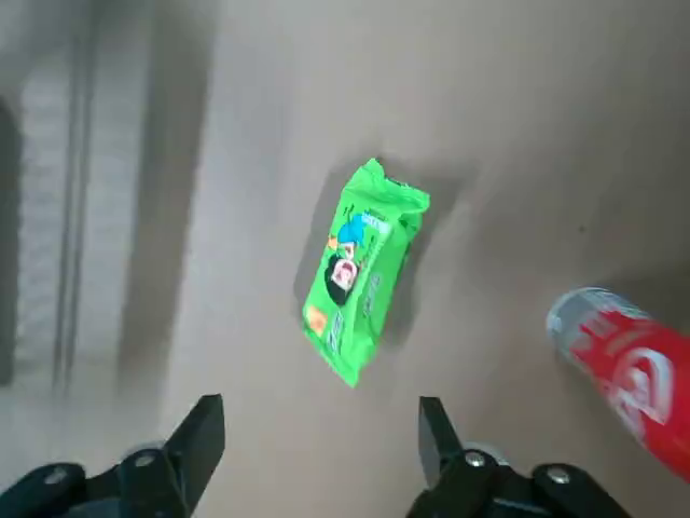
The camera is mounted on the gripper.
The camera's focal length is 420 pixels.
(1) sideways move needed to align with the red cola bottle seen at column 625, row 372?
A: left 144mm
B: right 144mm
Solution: B
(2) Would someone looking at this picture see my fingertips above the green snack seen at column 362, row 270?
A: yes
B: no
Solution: B
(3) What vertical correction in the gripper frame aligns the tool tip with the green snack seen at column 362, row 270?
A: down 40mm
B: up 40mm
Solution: B
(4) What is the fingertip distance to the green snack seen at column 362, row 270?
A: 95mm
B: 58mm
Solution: A
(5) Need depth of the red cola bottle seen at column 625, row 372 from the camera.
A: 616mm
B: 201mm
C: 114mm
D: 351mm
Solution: B
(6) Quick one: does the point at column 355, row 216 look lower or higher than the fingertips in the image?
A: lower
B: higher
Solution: B
